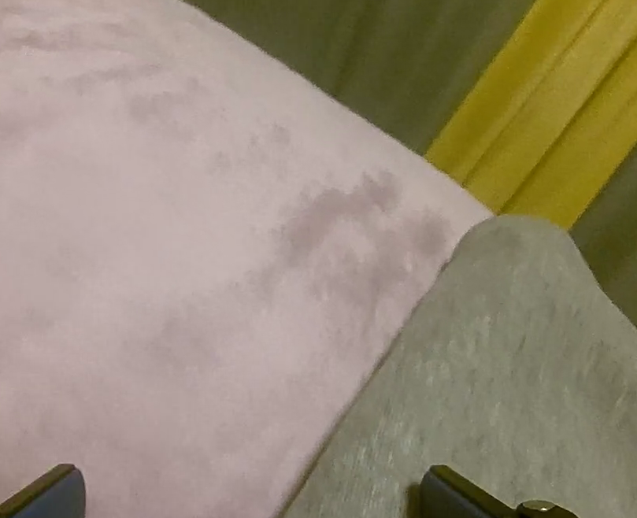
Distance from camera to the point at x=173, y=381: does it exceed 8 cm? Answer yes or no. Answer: Yes.
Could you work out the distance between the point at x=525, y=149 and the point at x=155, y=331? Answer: 98.7 cm.
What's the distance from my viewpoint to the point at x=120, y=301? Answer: 20.9 cm.
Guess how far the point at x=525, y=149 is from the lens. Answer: 105.2 cm.
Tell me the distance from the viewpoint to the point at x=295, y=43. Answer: 113.0 cm.
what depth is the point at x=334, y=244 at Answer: 30.3 cm.
